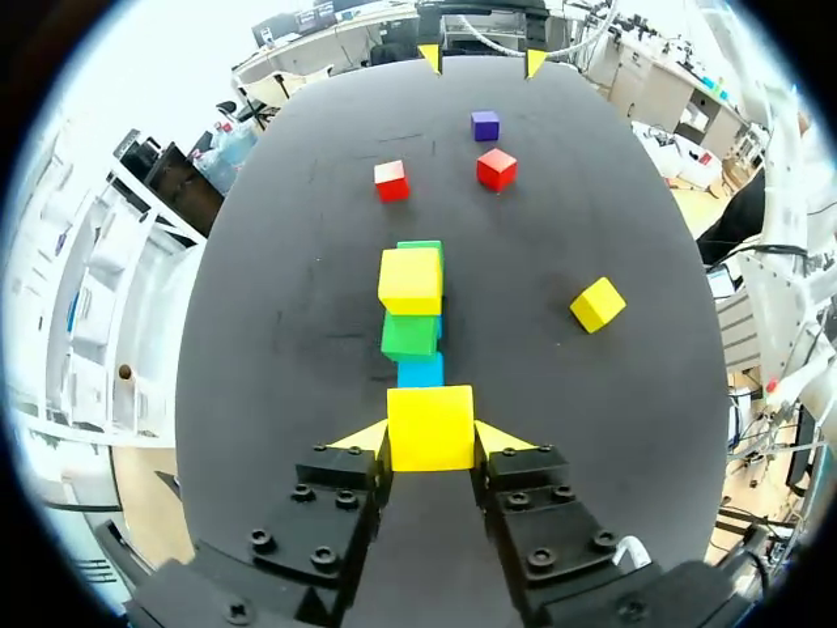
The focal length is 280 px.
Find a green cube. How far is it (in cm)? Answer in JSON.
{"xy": [408, 339], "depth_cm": 16.5}
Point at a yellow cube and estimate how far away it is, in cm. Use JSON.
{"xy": [432, 419], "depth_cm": 10.5}
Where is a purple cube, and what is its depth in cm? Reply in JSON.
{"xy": [484, 121], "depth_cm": 26.4}
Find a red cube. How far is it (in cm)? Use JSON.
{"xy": [495, 166], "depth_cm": 23.9}
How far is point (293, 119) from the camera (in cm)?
38.3
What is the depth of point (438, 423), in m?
0.104
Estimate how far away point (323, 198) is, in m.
0.289
